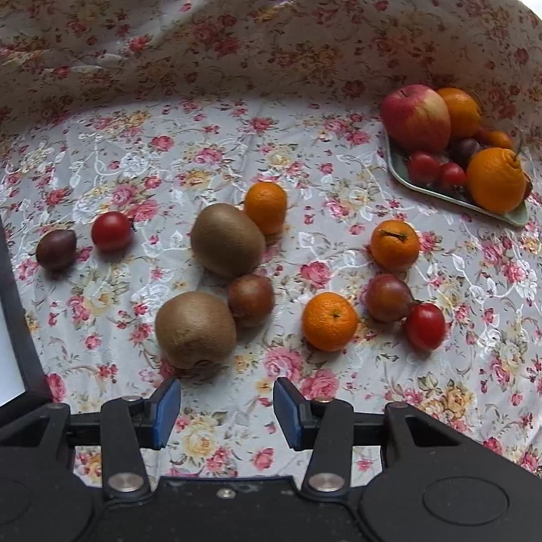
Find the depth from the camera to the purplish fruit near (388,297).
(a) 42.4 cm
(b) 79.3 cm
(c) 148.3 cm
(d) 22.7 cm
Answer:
(d) 22.7 cm
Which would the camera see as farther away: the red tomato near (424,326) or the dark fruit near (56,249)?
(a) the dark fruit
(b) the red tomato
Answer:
(a) the dark fruit
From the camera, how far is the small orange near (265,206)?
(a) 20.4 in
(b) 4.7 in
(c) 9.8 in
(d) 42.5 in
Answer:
(c) 9.8 in
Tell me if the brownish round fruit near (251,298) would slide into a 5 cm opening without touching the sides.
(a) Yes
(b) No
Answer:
(a) Yes
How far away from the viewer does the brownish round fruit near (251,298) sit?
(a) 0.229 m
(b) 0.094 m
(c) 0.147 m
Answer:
(a) 0.229 m
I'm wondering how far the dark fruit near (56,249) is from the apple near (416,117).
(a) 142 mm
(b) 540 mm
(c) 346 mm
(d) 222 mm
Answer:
(c) 346 mm
